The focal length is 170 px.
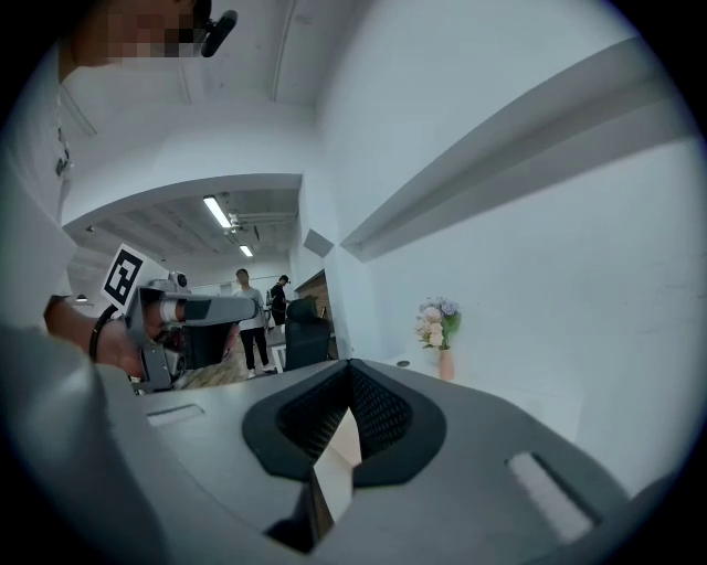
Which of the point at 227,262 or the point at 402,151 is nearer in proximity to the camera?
the point at 402,151

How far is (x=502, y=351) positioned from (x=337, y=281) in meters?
1.039

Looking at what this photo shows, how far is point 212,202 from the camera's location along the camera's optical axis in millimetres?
2214

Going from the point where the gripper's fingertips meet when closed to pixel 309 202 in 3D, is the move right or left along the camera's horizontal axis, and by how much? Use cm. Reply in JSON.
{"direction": "left", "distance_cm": 31.5}

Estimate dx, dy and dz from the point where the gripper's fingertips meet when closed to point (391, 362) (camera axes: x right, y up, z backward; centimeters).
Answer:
(20.8, -38.0, -70.5)

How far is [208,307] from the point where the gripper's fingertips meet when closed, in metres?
0.148

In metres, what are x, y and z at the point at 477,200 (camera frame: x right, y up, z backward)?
(0.404, 0.261, -0.436)

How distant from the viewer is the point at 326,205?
46.46 inches

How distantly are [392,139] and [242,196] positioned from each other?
142.83 inches

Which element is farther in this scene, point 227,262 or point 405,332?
point 227,262

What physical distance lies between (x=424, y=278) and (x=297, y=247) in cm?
362.6

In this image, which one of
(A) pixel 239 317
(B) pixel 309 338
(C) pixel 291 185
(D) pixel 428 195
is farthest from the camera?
(C) pixel 291 185

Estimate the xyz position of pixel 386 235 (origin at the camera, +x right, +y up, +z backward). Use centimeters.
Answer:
(18.8, 26.0, -93.0)

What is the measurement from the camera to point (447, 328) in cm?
55.7

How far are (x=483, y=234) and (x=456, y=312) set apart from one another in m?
0.298

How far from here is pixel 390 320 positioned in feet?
3.317

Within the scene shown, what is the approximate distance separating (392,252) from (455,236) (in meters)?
0.391

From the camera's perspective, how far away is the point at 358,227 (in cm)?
89.5

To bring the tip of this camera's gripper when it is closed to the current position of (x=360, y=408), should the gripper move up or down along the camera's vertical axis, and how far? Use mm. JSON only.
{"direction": "down", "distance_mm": 28}

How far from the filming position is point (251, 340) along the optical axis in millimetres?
2636

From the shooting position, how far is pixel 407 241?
2.571 feet

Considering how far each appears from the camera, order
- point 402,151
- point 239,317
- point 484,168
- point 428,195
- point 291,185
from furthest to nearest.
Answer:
1. point 291,185
2. point 428,195
3. point 402,151
4. point 484,168
5. point 239,317

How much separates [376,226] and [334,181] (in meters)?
0.525

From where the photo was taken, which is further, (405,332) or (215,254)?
(215,254)

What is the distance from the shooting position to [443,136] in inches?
13.20

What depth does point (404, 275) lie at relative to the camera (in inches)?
32.86

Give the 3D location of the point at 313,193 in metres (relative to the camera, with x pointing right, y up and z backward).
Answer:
(-0.305, 0.660, -1.159)
